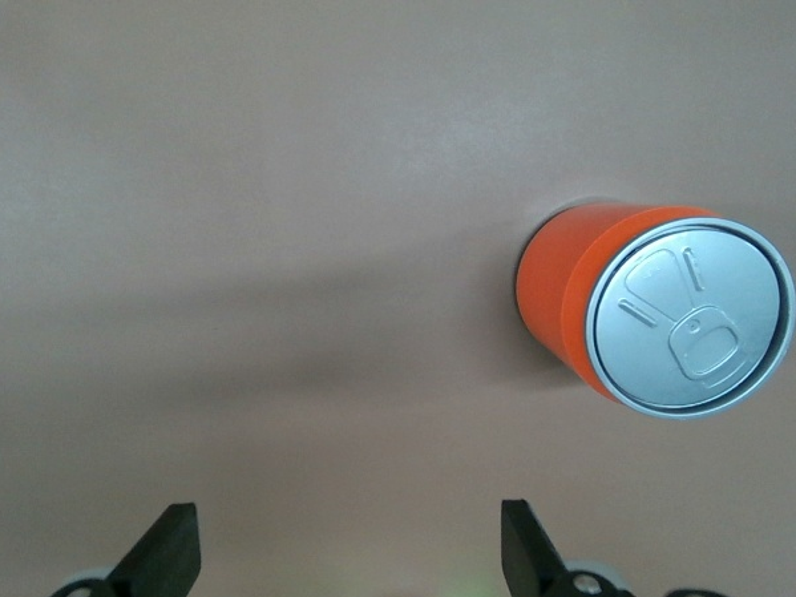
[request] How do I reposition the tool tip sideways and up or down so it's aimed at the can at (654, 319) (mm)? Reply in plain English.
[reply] It needs 226 millimeters right and 33 millimeters up.
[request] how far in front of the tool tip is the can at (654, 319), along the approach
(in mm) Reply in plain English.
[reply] Around 243 millimeters to go.
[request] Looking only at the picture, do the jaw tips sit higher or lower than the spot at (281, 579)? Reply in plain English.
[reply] The jaw tips are higher in the picture.
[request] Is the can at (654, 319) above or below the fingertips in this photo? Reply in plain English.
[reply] In the photo, the can at (654, 319) is above the fingertips.
